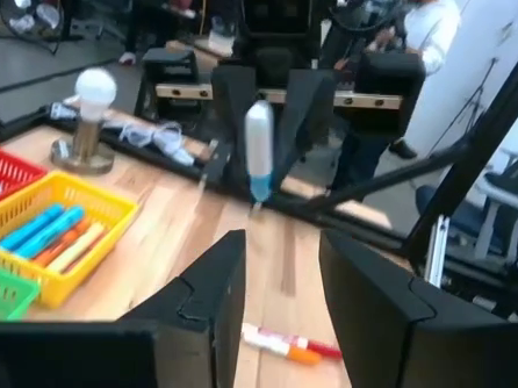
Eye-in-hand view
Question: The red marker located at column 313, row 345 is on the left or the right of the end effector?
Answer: right

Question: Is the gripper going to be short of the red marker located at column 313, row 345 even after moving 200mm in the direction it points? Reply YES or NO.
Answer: YES

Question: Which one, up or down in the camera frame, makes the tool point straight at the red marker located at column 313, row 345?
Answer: down

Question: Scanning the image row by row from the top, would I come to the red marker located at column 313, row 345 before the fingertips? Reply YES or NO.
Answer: NO

